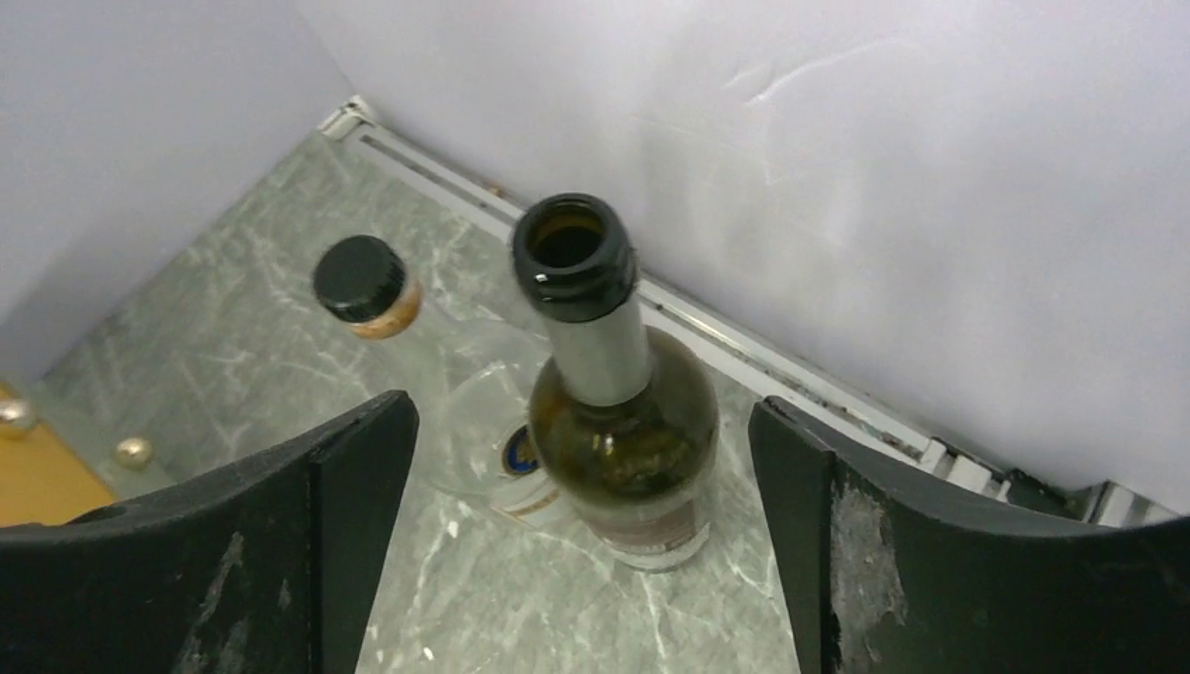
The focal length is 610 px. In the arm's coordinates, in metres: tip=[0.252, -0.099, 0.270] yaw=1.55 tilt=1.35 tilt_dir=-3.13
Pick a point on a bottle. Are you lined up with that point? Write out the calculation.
Bottle: at (622, 400)
Going straight down, the gripper lands at: (613, 470)
Gap right in the picture ≈ 0.005 m
Gap up in the picture ≈ 0.017 m
Picture right, in the arm's axes = (cos(yaw), sin(yaw)) = (cos(1.55), sin(1.55)) = (0.021, 1.000)
Picture up, in the arm's axes = (-sin(yaw), cos(yaw)) = (-1.000, 0.021)
Move = gap right * picture right + gap up * picture up = 0.005 * (0.021, 1.000) + 0.017 * (-1.000, 0.021) = (-0.017, 0.005) m
Goal = tip + move = (0.252, -0.099) + (-0.017, 0.005) = (0.235, -0.094) m
Distance to move = sqrt((-0.017)^2 + 0.005^2) = 0.018 m
Lined up (within 0.02 m)? 0.018 < 0.02, so yes
